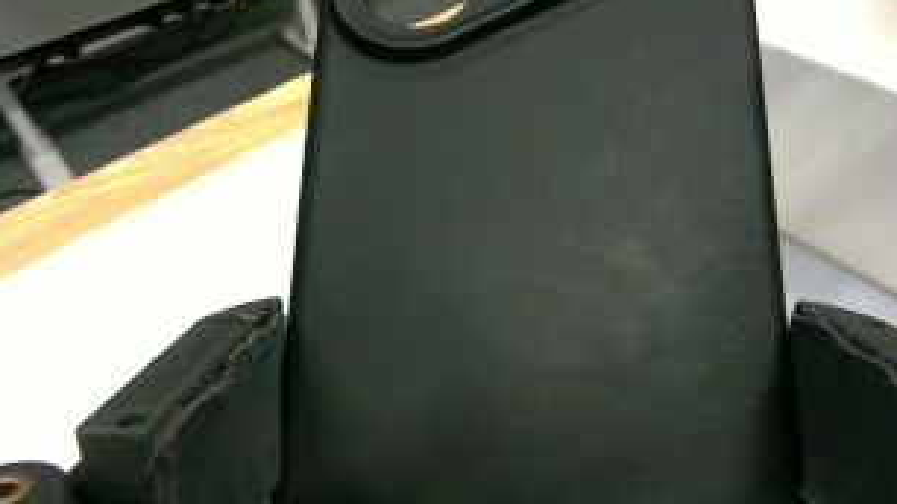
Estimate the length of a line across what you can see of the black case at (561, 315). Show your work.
Physical span ≈ 6.7 cm
Edge pixels: (290, 314), (782, 316)
Apparent span = √((782 - 290)² + (316 - 314)²) = 492 px
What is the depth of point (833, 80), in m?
0.261
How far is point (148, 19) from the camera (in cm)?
189.6
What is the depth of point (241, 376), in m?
0.076
